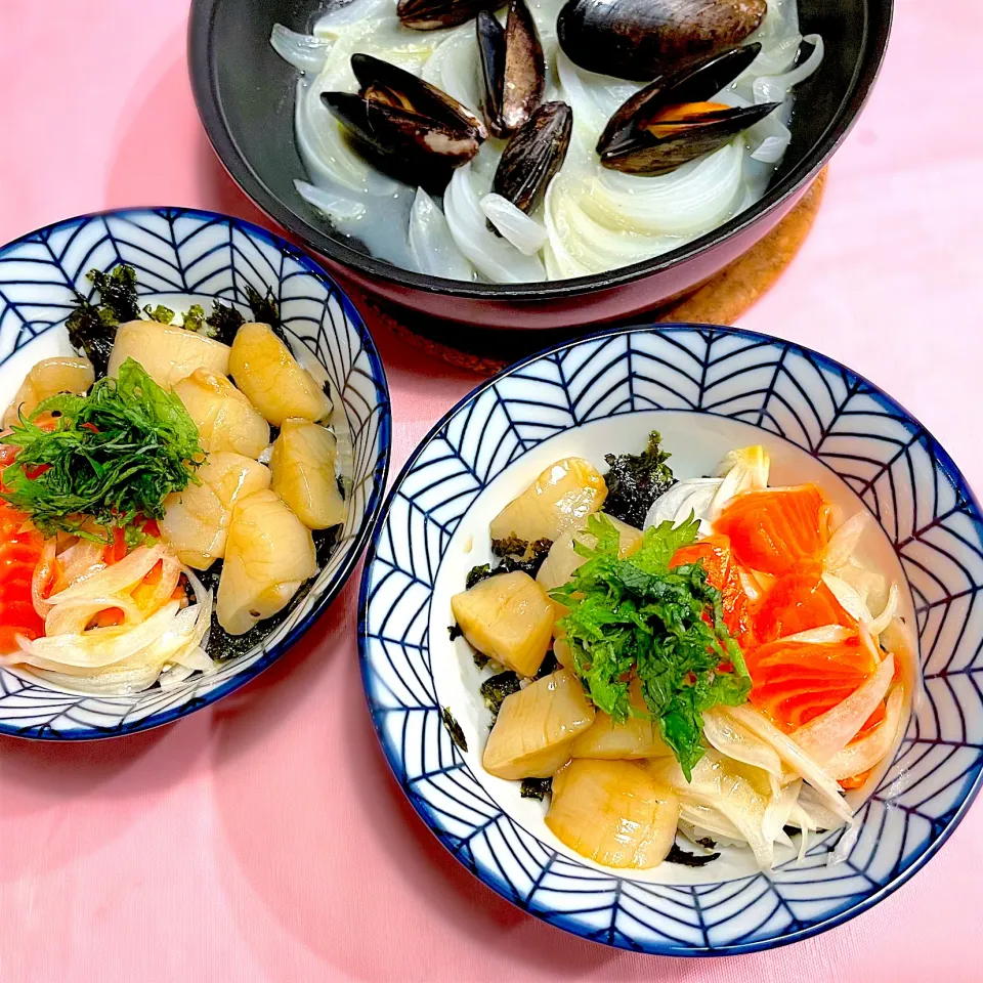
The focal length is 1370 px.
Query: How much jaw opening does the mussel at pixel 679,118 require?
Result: 1.2 inches.
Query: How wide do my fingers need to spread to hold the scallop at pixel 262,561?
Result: 1.2 inches.
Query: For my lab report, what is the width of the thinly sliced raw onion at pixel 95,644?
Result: 0.4 inches.
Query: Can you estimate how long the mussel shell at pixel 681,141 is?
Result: 2.6 inches.
